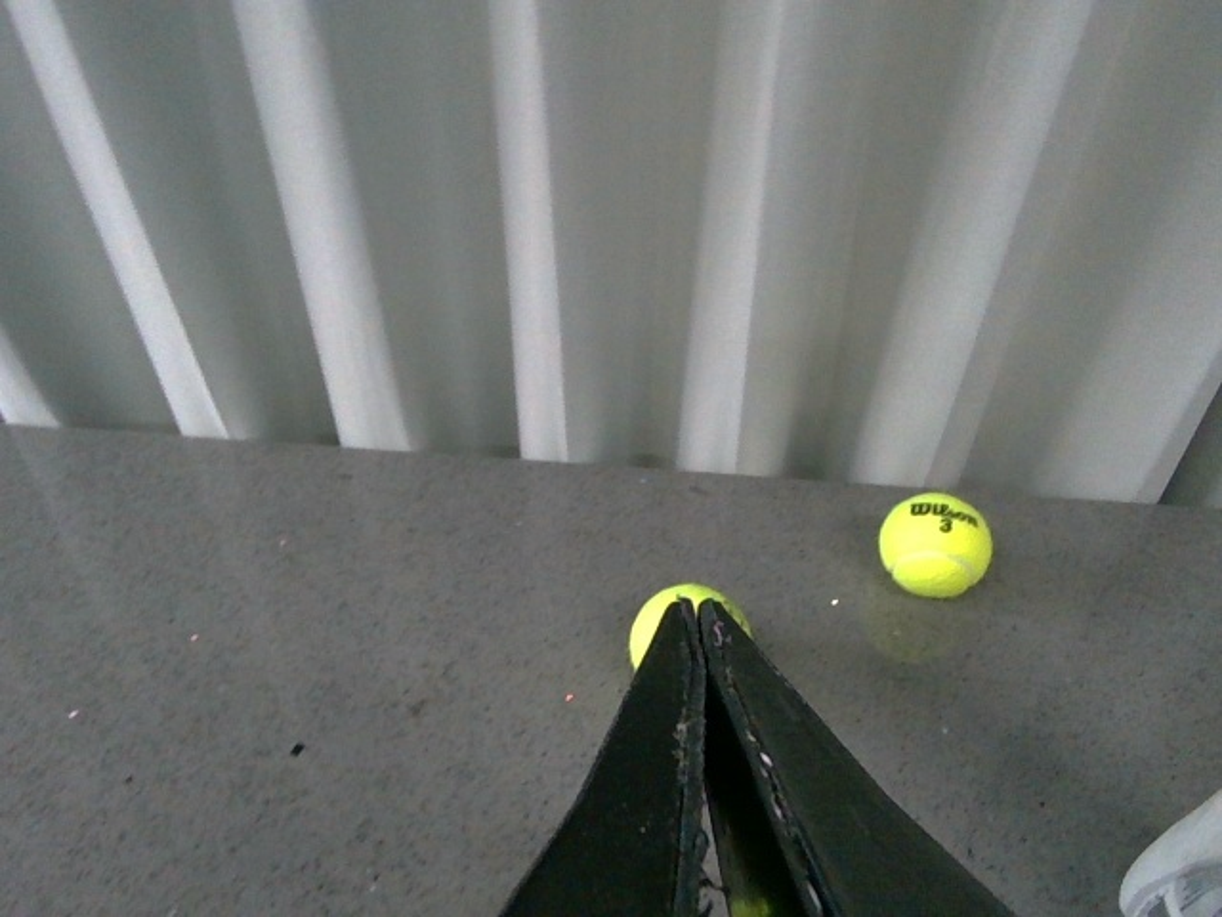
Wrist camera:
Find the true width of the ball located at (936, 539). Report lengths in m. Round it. 0.07 meters
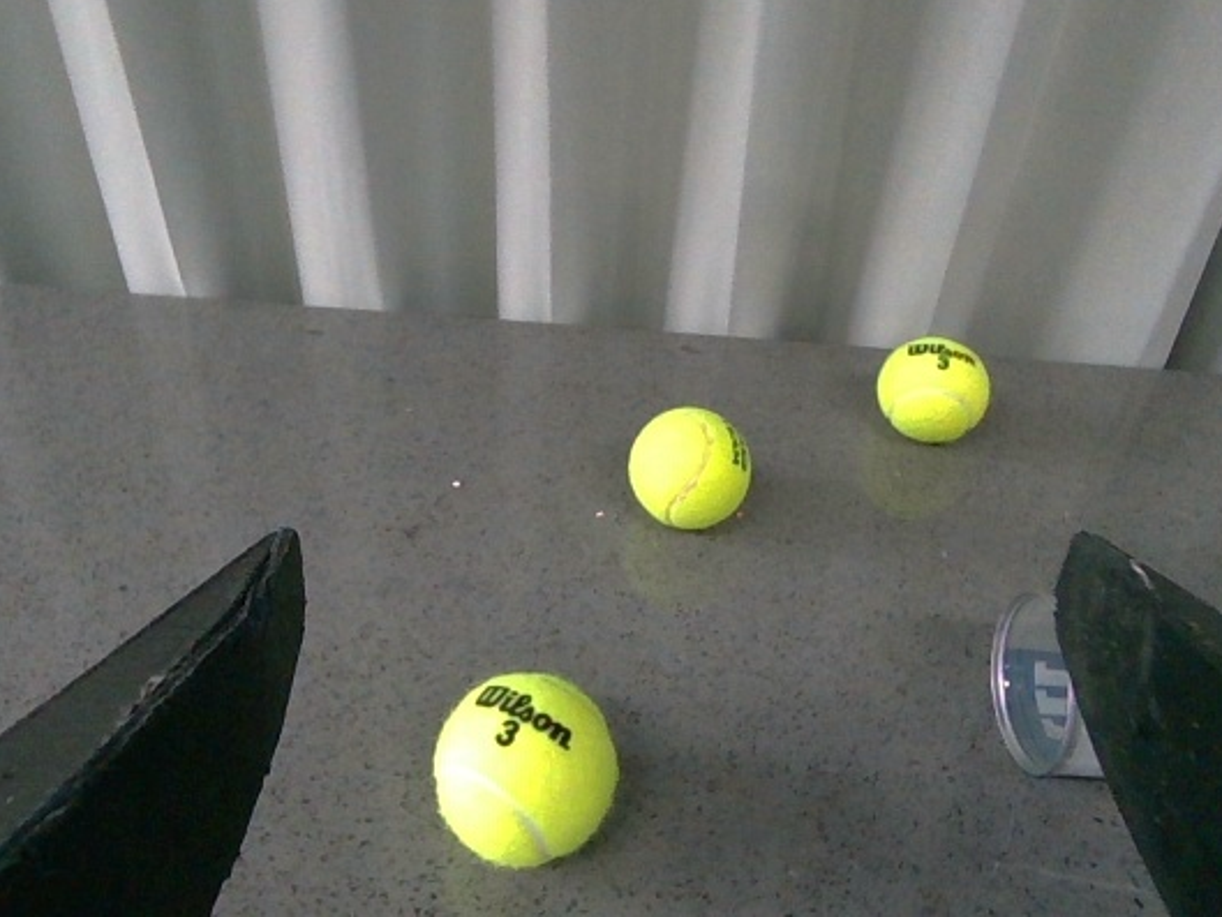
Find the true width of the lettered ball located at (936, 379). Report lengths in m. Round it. 0.07 meters
